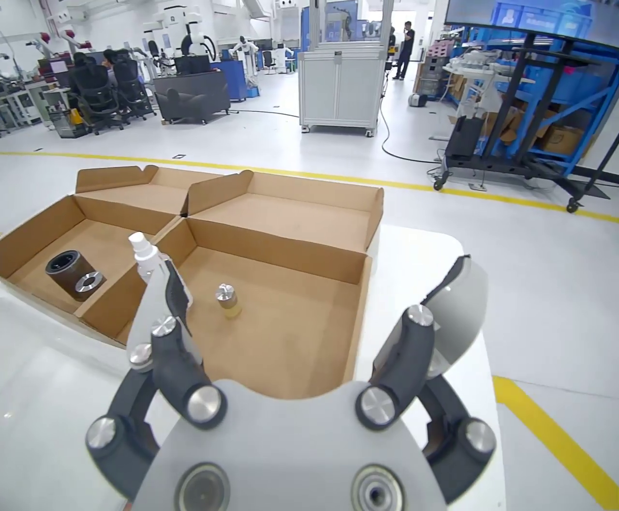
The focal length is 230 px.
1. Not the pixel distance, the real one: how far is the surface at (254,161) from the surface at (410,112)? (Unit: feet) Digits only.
9.2
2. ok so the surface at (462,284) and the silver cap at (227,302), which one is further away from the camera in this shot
silver cap at (227,302)
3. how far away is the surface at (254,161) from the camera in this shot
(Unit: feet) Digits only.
7.6
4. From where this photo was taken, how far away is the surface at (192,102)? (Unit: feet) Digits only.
10.6
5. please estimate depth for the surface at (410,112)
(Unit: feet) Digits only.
11.5
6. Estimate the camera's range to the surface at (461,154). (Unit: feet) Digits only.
6.0
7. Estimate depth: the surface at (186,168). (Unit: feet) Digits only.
7.5
